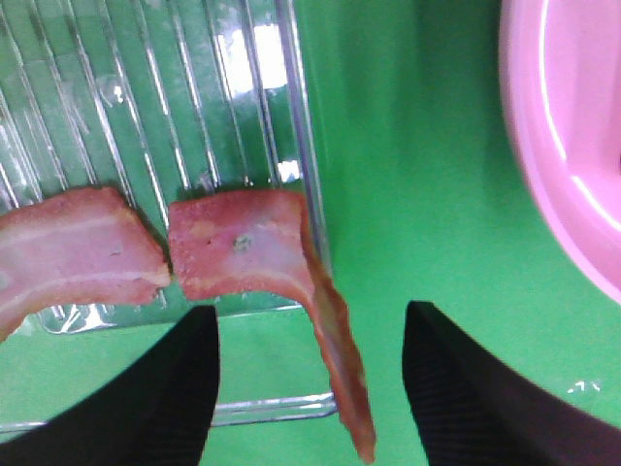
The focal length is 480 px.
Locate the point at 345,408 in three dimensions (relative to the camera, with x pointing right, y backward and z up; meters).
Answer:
(0.009, -0.111, -0.045)

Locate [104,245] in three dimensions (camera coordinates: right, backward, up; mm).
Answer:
(-77, -181, -13)

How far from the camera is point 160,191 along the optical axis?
0.17 metres

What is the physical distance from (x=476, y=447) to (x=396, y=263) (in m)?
0.11

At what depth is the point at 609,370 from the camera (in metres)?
0.20

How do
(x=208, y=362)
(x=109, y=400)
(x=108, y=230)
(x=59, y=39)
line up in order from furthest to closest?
1. (x=108, y=230)
2. (x=59, y=39)
3. (x=208, y=362)
4. (x=109, y=400)

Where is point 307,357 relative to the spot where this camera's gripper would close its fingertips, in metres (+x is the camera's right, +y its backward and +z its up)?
(-0.001, -0.085, -0.031)

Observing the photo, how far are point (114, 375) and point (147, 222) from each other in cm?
7.9

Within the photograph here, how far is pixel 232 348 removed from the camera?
20.5cm

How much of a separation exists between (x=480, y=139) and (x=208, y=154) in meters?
0.10

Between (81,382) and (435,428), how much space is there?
0.17 metres

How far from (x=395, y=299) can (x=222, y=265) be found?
7.0 centimetres

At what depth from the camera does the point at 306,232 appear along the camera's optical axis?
178 millimetres

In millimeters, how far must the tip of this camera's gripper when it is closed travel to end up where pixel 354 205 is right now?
68

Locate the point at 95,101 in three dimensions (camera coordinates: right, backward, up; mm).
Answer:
(-72, -164, 37)

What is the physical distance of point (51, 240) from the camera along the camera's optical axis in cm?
17.9

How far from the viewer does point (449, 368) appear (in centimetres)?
8.9

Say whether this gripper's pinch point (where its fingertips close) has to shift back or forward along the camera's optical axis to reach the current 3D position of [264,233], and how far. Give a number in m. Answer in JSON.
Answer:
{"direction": "forward", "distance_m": 0.058}

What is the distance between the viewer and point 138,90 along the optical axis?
16.2cm

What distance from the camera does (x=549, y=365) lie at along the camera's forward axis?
0.20 meters

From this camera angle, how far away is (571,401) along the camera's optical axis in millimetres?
211

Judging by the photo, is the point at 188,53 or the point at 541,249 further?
the point at 541,249

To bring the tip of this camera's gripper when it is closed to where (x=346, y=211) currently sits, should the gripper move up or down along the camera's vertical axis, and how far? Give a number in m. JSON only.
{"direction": "up", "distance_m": 0.032}

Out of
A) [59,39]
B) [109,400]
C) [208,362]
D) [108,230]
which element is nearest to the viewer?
[109,400]

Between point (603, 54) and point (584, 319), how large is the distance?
0.10 meters

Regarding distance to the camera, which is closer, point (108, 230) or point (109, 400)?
point (109, 400)

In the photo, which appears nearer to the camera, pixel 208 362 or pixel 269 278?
pixel 208 362
